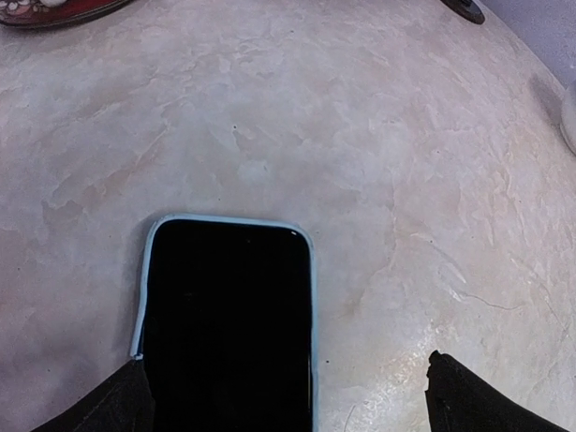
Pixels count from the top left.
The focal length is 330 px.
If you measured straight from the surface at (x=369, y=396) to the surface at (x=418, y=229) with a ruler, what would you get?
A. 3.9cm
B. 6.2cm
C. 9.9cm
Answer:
C
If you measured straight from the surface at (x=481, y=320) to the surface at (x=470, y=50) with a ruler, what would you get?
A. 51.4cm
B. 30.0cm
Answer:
B
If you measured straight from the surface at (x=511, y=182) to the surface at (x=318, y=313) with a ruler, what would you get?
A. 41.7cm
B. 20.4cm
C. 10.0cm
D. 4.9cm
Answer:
B
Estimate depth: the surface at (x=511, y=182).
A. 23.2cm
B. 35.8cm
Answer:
A
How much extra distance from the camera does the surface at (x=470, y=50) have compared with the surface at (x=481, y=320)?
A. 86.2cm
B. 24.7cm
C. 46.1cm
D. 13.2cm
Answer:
D
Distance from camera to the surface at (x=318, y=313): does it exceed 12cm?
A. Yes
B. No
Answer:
A
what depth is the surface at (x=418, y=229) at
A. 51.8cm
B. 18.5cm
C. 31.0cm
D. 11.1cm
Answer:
B
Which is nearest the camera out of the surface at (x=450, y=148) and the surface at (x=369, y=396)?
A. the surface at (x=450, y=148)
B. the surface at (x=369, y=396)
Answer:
B
